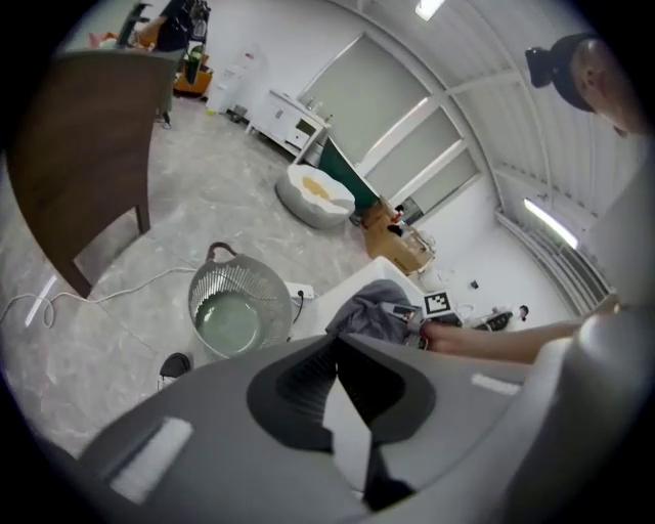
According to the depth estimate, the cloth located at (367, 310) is 0.34 m from the camera.
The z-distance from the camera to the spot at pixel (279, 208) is 1.31 m.
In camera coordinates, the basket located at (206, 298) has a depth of 0.47 m.
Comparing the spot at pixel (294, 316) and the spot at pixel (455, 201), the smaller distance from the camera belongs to the spot at pixel (294, 316).
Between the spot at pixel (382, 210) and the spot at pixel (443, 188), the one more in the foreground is the spot at pixel (382, 210).
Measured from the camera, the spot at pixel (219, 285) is 0.53 m away.
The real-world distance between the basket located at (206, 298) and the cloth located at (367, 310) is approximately 0.57 m.
